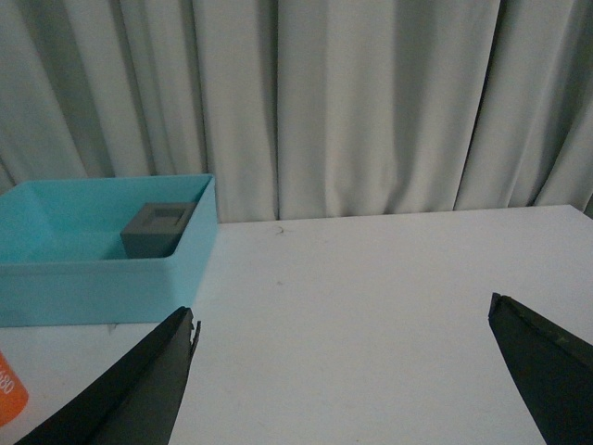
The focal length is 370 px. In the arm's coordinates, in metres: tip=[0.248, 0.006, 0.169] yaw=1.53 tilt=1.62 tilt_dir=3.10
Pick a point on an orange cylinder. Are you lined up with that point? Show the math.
Orange cylinder: pixel (17, 389)
Where the gripper would land if it went straight down: below the image
Gap right in the image ≈ -0.288 m
Gap up in the image ≈ 0.161 m
Image right, in the arm's axes = (cos(yaw), sin(yaw)) = (cos(1.53), sin(1.53)) = (0.041, 0.999)
Image up, in the arm's axes = (-sin(yaw), cos(yaw)) = (-0.999, 0.041)
Move = gap right * image right + gap up * image up = -0.288 * (0.041, 0.999) + 0.161 * (-0.999, 0.041) = (-0.173, -0.281) m
New position = tip + move = (0.248, 0.006) + (-0.173, -0.281) = (0.075, -0.275) m
Length of the move = sqrt((-0.173)^2 + (-0.281)^2) = 0.330 m
Lined up (within 0.02 m)? 0.330 >= 0.02, so no
